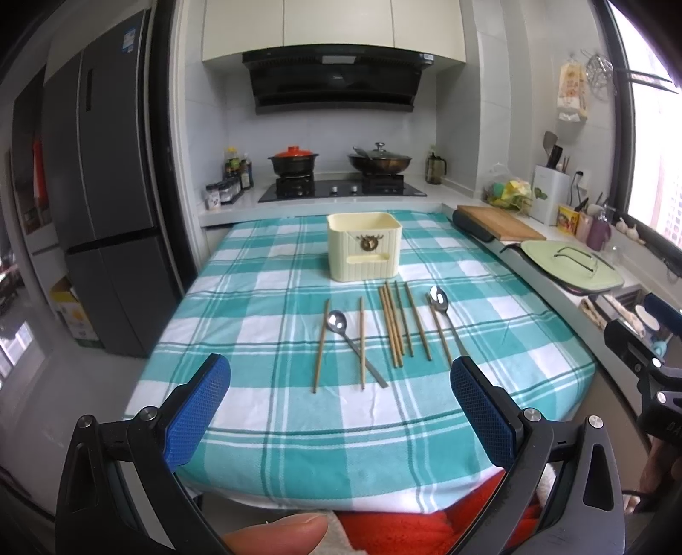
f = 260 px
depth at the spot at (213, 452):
252mm
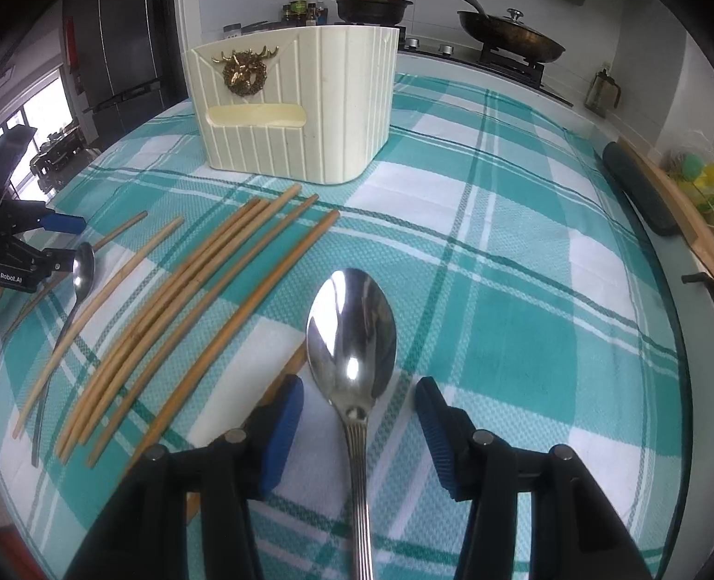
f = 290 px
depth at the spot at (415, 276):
159mm
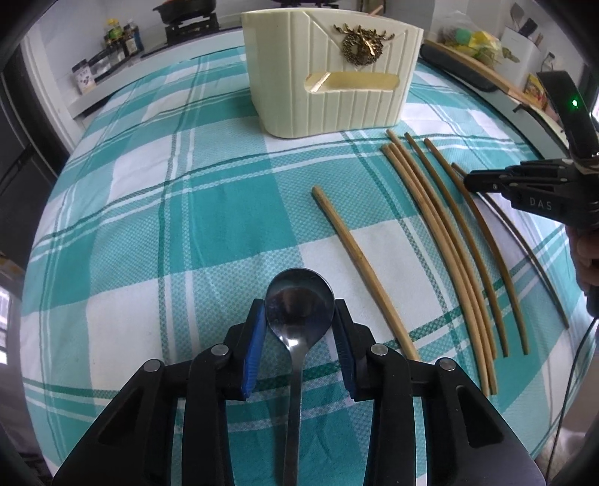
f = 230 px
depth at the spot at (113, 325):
118mm
